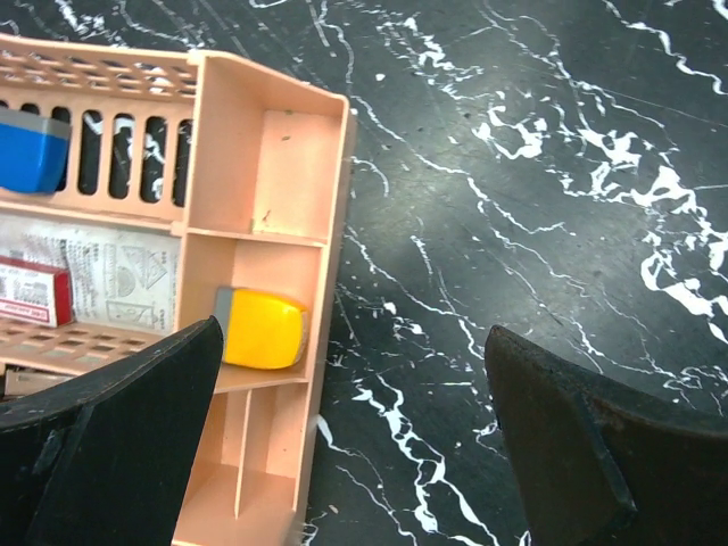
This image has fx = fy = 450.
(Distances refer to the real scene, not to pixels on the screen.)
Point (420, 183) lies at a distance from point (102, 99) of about 22.1 cm.
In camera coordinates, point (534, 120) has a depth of 27.1 cm.
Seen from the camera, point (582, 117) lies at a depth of 26.7 cm.
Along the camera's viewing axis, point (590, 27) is 26.3 cm out.
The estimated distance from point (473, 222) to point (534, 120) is 7.1 cm.
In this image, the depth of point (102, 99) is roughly 29.8 cm.
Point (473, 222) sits 28.1 cm from the camera.
